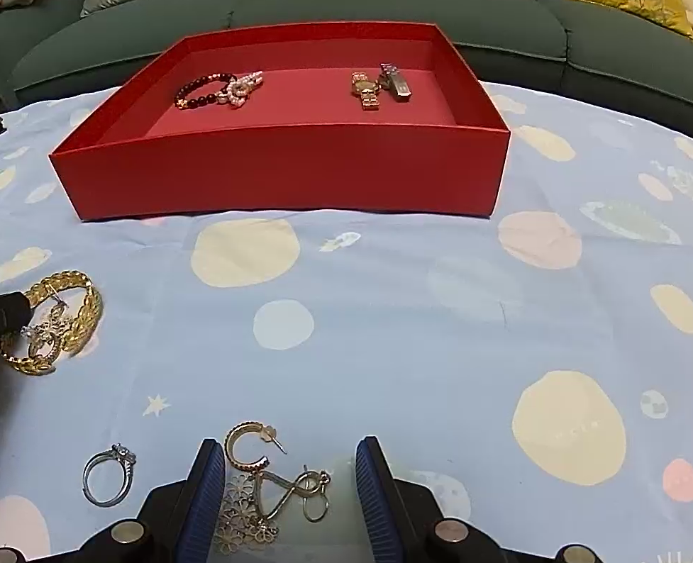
Depth-wise, which is further back, the spot at pixel [146, 63] or the spot at pixel [181, 348]?
spot at pixel [146, 63]
Depth-wise, which is further back, the spot at pixel [289, 542] or the spot at pixel [154, 74]?
spot at pixel [154, 74]
Depth-wise, which is further back, the spot at pixel [306, 150] or the spot at pixel [370, 355]?
spot at pixel [306, 150]
how far is it the spot at pixel [146, 63] to the spot at pixel [557, 15]
Answer in cm. No need to be exact. Leave out the unit.
94
Depth to the spot at pixel [557, 15], please. Answer in cm. No need to be exact. Leave out the unit.
77
Can you measure the spot at pixel [306, 150] to the spot at pixel [181, 348]? Answer in cm. No need to be exact. Leave out the unit.
11
How long would a straight line from the spot at pixel [154, 74] to the spot at pixel [289, 542] be? Answer in cm. No need to be exact. Leave out the unit.
35
